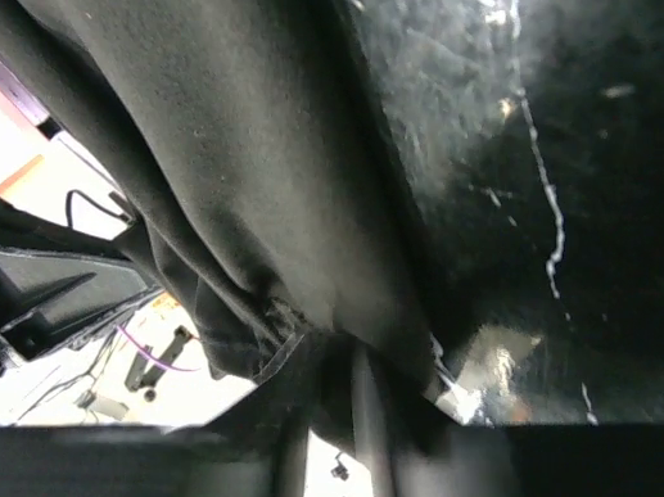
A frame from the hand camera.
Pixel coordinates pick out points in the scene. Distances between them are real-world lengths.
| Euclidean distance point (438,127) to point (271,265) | 0.081 metres. |
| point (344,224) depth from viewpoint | 0.104 metres. |
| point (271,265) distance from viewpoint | 0.149 metres. |
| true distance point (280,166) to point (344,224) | 0.017 metres. |
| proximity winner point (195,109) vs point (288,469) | Point (288,469). |
